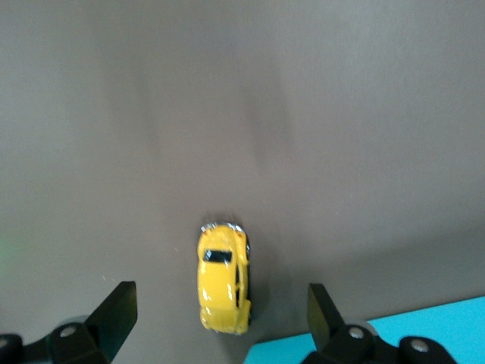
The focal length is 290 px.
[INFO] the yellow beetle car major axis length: 10.2 centimetres.
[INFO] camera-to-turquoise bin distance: 24.1 centimetres.
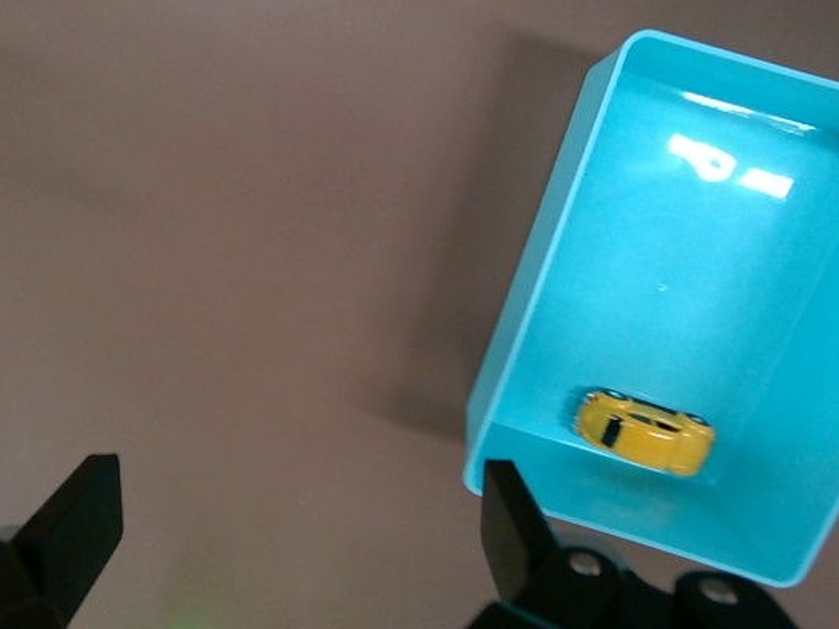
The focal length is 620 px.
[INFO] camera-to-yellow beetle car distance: 47.8 centimetres.
